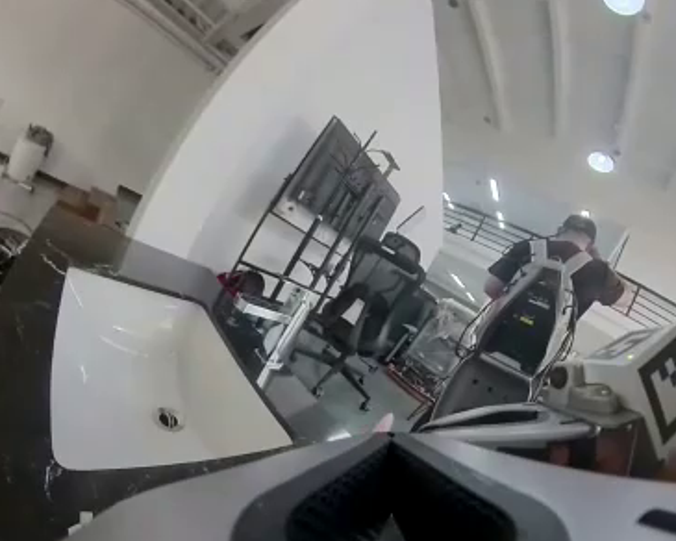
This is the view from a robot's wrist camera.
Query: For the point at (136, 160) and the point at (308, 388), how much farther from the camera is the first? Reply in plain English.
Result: 2.00 metres, approximately.
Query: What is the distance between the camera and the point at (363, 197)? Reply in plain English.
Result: Somewhere near 2.39 metres.
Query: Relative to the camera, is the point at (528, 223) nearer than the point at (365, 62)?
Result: No
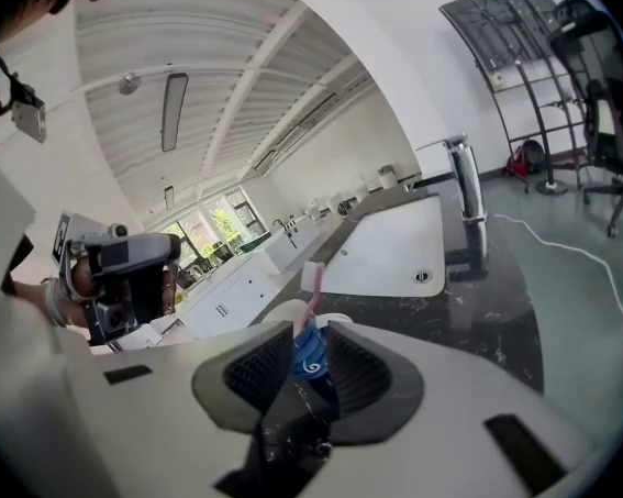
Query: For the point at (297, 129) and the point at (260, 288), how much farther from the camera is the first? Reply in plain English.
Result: 1.93 metres, approximately.
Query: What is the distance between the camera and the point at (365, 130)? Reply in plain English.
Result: Somewhere near 3.77 metres.
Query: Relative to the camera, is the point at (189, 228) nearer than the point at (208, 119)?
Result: No
